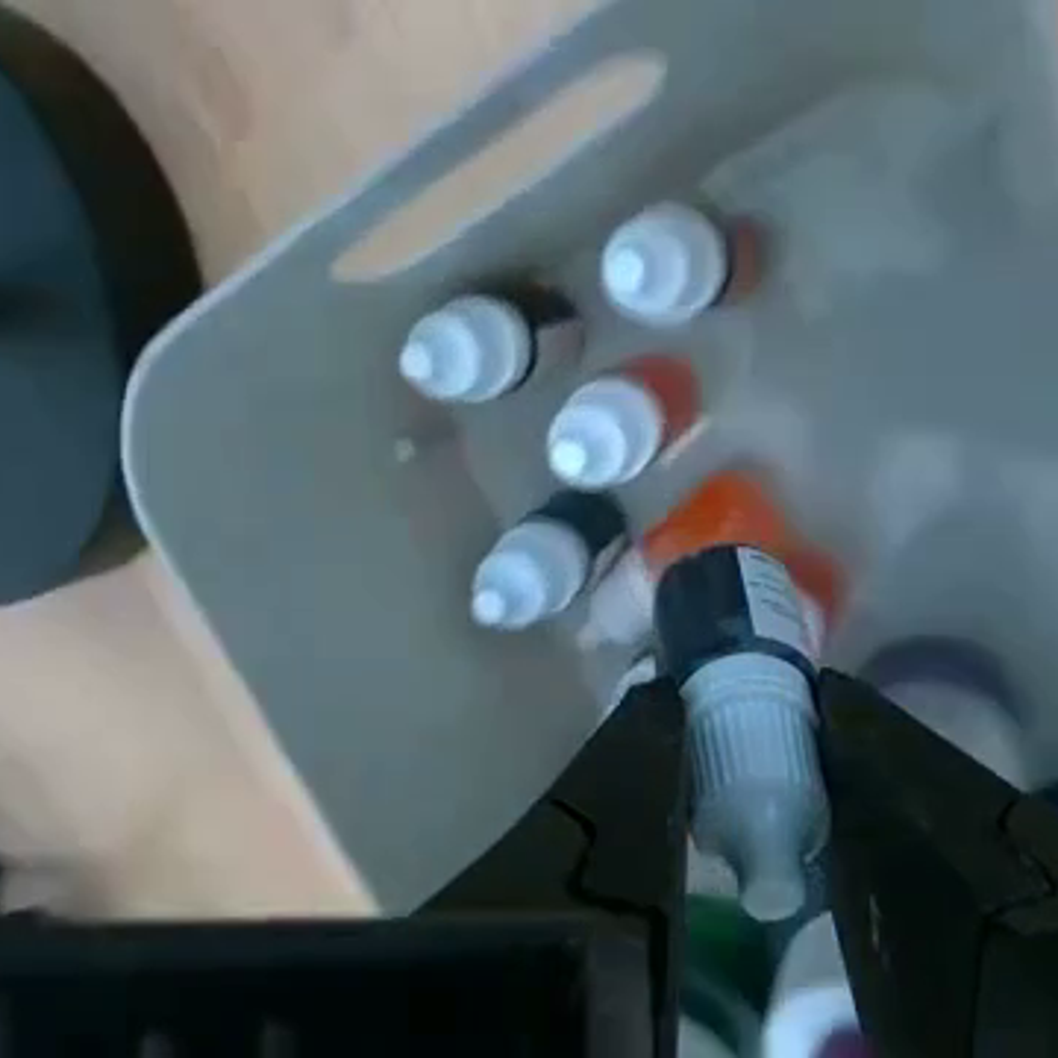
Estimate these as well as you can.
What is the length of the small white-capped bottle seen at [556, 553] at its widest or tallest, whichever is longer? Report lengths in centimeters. 3.8 cm
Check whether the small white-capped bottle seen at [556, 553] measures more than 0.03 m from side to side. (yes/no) no
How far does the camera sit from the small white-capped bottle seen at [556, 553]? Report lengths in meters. 0.180 m
